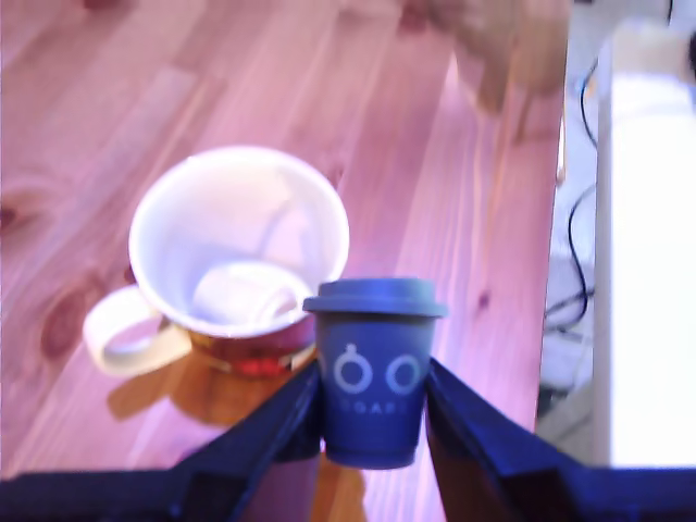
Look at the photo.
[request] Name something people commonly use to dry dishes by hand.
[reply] A tea towel
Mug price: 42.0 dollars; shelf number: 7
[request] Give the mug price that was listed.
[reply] 42.0 dollars
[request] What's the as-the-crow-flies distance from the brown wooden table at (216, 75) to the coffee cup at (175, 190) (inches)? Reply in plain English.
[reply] About 7.1 inches.
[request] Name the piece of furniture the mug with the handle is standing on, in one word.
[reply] Table
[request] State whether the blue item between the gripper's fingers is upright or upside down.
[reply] Upright
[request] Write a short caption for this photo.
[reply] Gripper holding a small blue cup near a mug
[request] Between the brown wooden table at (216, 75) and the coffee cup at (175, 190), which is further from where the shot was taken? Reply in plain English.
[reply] The brown wooden table is the more distant one.
